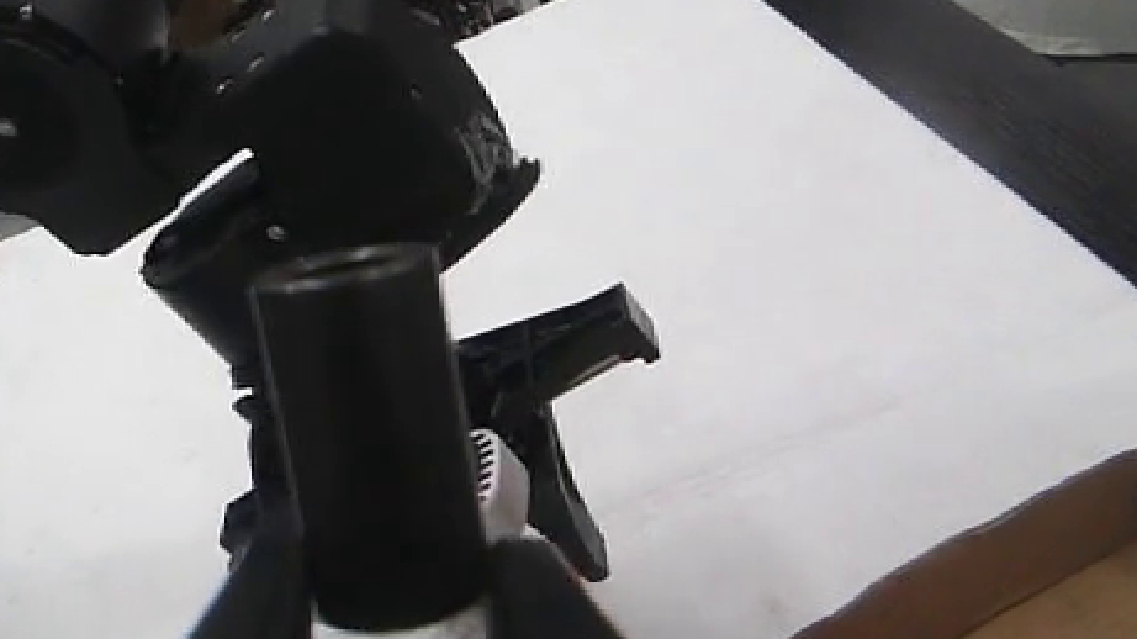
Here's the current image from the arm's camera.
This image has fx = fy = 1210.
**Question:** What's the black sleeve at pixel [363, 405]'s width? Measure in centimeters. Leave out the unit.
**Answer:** 1.7

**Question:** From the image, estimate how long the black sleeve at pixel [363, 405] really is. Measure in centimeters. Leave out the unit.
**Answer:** 3.5

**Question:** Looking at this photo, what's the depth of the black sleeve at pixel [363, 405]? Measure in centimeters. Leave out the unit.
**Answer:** 10.9

